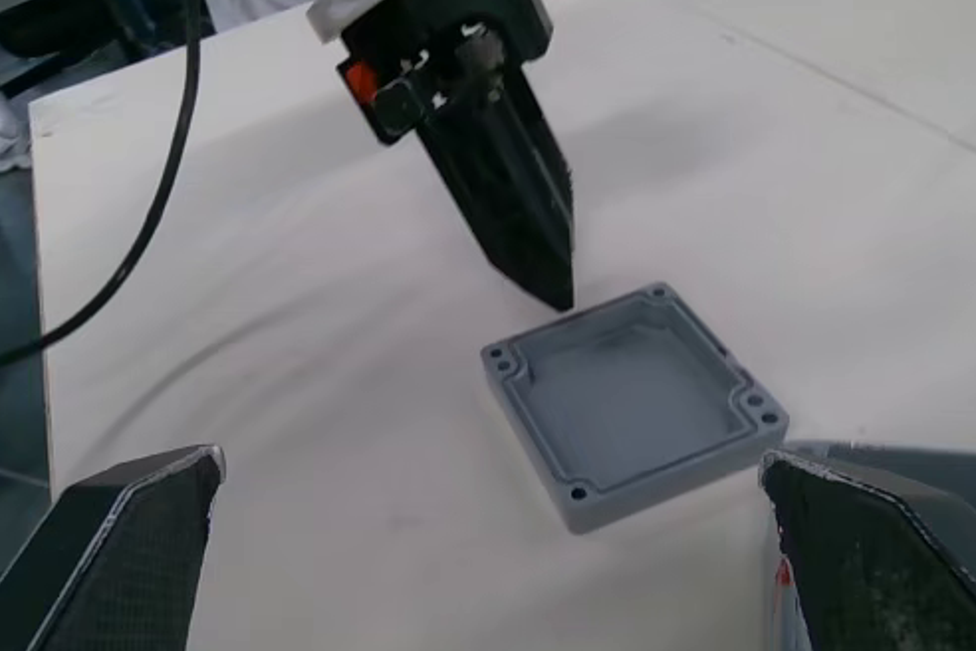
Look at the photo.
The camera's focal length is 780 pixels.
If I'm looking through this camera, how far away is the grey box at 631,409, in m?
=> 0.253 metres
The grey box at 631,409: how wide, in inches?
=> 2.9 inches
